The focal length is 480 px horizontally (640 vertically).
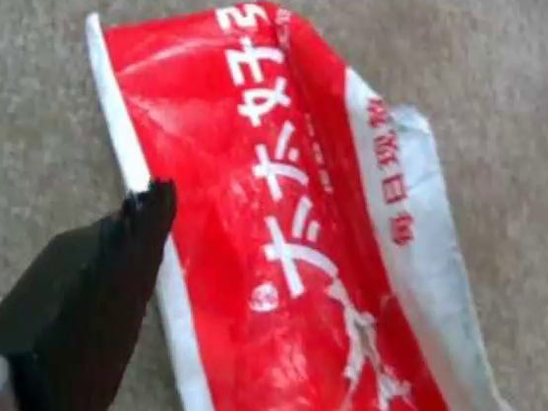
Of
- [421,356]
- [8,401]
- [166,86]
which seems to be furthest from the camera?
[166,86]

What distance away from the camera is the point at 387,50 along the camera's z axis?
210mm

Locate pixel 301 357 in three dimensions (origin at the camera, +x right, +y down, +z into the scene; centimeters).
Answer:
(0.9, 3.6, 14.9)

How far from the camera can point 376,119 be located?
5.00 inches

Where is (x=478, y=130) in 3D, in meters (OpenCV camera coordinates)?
(0.100, -0.027, 0.222)

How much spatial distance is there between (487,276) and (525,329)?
1.10 inches

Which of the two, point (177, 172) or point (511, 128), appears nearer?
point (177, 172)

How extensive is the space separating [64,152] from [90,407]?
8.4 cm

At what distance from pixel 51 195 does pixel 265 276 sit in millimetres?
66

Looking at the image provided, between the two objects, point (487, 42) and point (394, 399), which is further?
point (487, 42)

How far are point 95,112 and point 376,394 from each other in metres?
0.112

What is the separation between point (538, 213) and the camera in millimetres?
228

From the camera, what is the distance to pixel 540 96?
9.65 inches

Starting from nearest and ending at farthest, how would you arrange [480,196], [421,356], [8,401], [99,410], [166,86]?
[8,401]
[99,410]
[421,356]
[166,86]
[480,196]

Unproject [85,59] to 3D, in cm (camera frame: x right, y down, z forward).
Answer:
(-6.0, -3.6, 16.3)

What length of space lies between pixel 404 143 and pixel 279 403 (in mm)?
70

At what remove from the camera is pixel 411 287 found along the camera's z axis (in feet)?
0.404

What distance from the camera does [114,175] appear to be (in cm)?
16.0

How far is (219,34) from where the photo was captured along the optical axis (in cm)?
15.7

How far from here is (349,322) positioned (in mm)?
150

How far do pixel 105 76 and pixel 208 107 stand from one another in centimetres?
3.1

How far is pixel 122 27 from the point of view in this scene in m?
0.156
